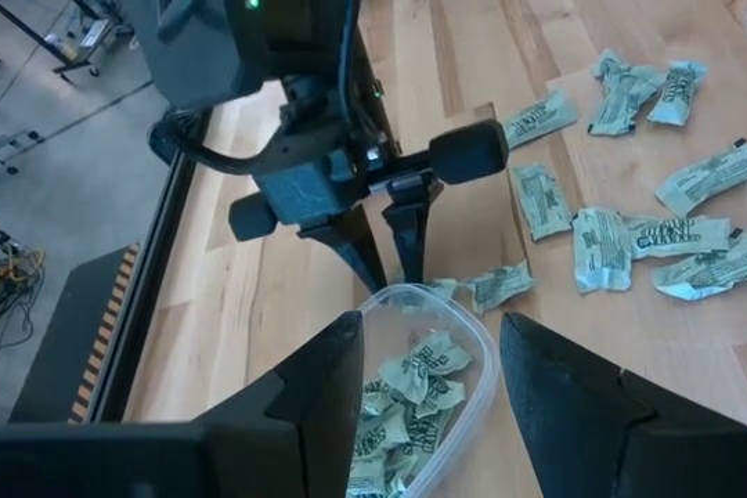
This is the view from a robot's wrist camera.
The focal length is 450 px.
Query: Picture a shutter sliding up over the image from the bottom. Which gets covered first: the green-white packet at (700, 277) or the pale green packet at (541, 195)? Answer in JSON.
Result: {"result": "the green-white packet"}
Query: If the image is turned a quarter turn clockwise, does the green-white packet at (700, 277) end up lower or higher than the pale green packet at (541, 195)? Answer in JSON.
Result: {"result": "lower"}
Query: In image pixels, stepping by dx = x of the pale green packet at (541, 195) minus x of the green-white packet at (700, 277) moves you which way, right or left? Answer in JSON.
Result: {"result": "left"}
